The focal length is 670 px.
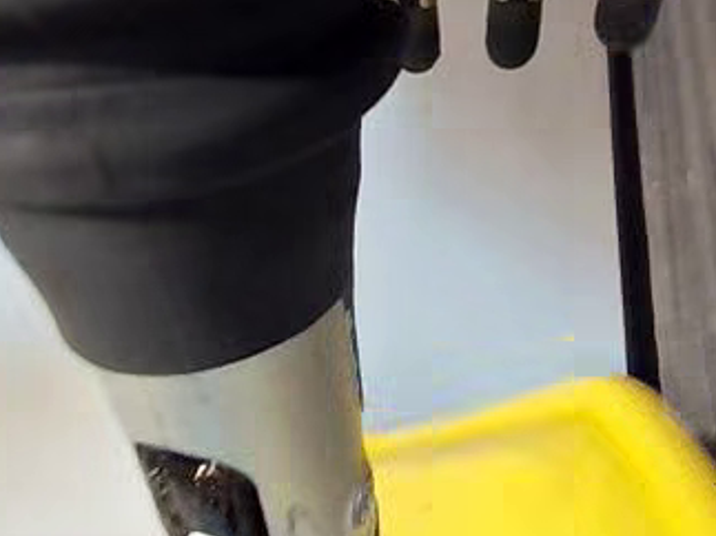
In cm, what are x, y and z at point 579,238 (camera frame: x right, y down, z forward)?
(23.6, -3.2, 69.3)

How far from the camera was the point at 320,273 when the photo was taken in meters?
0.064

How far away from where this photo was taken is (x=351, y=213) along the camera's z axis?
70mm

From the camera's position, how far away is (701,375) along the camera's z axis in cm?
67.6

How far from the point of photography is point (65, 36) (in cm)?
4.4

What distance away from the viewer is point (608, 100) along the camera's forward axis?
2.662 feet

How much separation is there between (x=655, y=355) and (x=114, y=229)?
734 millimetres

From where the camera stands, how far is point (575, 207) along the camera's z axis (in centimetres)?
70.5

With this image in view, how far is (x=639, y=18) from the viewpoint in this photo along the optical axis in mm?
157

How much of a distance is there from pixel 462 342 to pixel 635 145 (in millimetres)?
433

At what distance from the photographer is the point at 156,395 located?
67 millimetres

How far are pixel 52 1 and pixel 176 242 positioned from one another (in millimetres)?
20

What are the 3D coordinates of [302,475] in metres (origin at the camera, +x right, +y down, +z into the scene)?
(-0.006, 0.022, 0.074)

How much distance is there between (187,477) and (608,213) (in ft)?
2.392

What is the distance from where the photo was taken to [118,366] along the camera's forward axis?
0.213 feet

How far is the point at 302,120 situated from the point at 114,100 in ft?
0.045

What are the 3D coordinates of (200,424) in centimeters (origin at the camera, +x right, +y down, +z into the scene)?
(-1.5, 1.5, 7.0)
